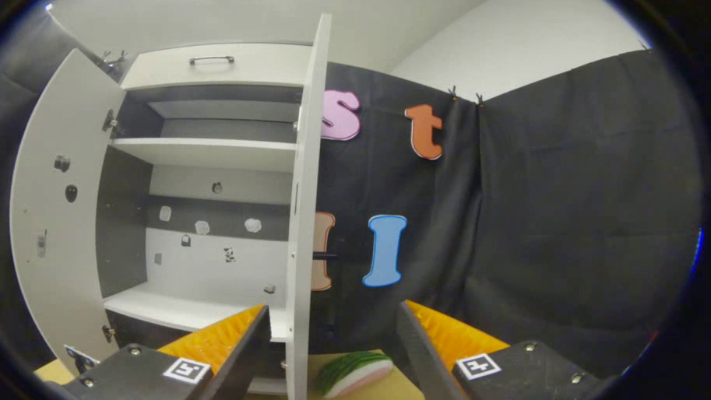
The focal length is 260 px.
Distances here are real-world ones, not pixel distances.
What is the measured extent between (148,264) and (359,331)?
778mm

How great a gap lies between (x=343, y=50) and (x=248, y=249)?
2331mm

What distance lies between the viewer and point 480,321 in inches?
31.72

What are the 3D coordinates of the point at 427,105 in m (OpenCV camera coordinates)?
(0.327, -0.472, 0.997)

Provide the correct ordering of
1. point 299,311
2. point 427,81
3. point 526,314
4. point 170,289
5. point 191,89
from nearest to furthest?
point 299,311 → point 191,89 → point 170,289 → point 526,314 → point 427,81

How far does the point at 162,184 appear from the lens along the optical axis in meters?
0.596

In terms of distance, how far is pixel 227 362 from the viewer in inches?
2.88

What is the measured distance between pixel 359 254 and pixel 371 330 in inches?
13.65

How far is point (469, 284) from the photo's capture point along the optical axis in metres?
0.920

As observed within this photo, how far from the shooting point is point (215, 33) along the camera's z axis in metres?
1.477

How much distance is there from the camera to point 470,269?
0.944 m

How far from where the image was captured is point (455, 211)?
937mm

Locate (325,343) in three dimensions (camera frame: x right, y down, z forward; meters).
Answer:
(-0.092, 0.587, 0.749)

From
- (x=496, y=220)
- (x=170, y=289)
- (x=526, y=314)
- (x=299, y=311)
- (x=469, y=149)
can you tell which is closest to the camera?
(x=299, y=311)

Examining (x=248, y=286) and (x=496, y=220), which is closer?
(x=248, y=286)

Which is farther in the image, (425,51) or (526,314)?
(425,51)

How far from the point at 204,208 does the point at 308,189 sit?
0.589 metres

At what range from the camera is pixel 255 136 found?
2.237 ft

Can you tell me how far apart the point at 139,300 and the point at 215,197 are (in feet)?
1.387

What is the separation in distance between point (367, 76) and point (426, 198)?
2.089 feet

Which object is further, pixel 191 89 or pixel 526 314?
pixel 526 314

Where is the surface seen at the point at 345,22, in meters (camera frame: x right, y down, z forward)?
(-0.033, -1.750, 1.644)

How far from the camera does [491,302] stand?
2.621 ft
